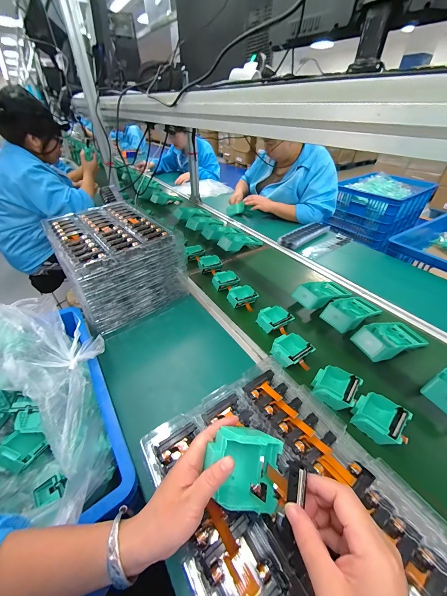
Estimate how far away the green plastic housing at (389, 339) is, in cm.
59.8
